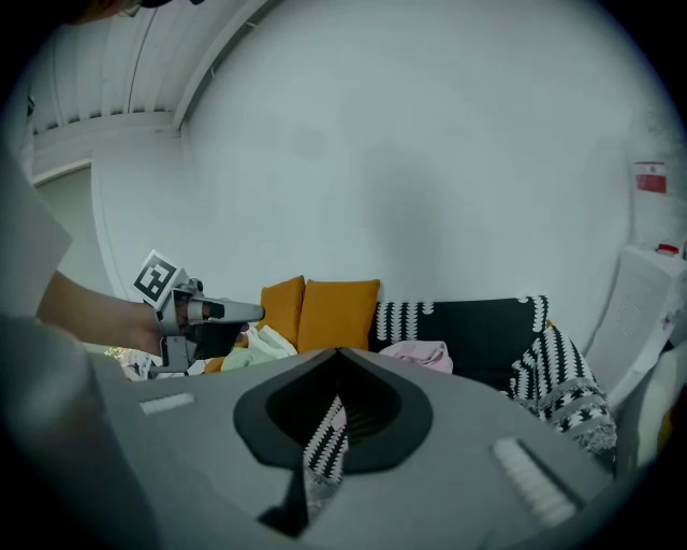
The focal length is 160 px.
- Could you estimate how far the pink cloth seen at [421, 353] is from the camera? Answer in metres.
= 0.693
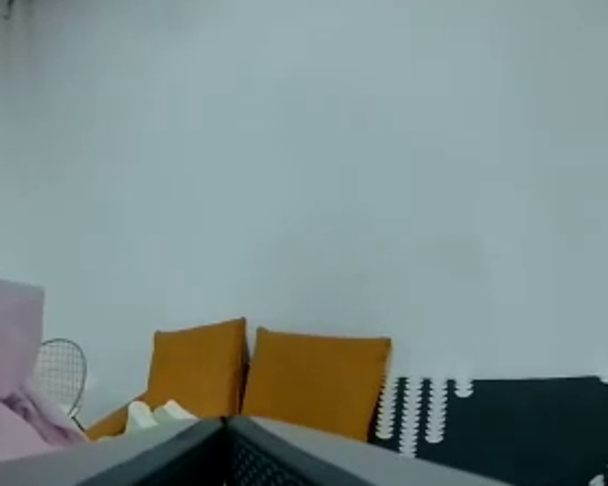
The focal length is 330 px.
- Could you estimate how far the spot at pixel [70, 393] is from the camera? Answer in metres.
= 1.402
